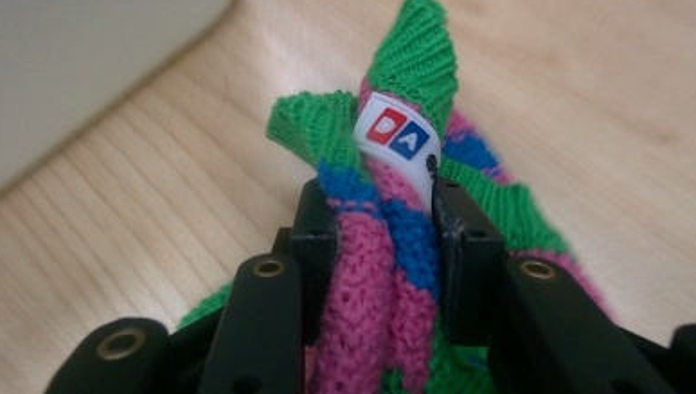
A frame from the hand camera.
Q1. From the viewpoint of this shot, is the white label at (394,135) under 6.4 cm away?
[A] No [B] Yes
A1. [A]

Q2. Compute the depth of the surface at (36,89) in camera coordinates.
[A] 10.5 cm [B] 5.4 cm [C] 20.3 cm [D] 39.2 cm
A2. [A]

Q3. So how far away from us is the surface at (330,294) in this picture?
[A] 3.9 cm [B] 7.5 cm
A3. [B]

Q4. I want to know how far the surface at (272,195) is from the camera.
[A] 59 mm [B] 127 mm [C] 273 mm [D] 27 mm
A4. [B]

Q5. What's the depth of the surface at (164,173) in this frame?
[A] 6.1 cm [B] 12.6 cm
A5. [B]

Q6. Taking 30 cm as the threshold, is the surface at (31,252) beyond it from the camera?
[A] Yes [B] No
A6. [B]

